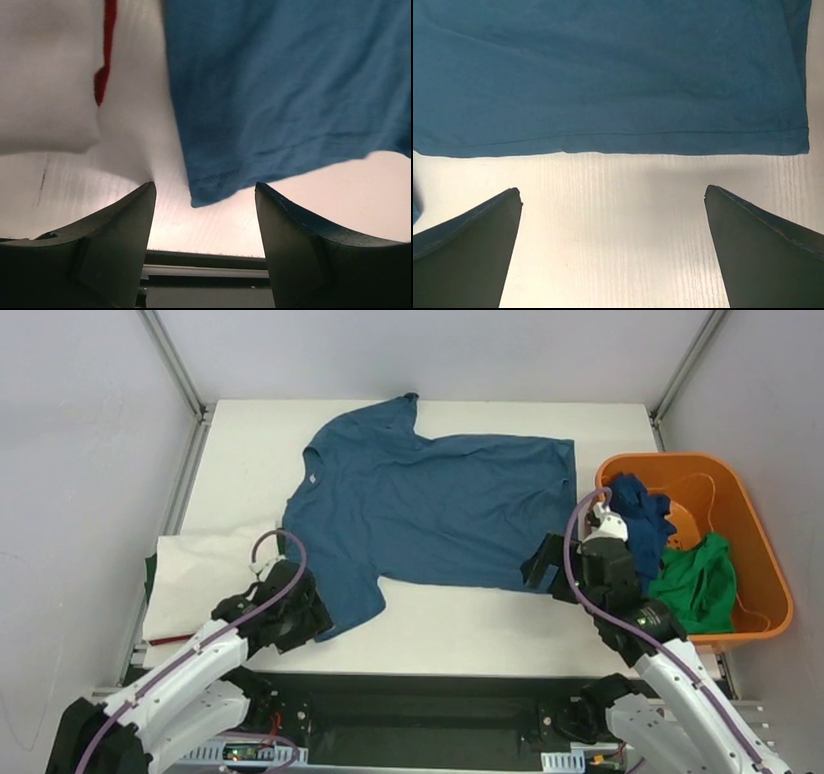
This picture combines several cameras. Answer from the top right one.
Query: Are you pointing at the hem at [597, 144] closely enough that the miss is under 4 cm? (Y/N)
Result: N.
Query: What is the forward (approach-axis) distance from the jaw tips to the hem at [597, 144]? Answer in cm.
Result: Estimated 11.2 cm.
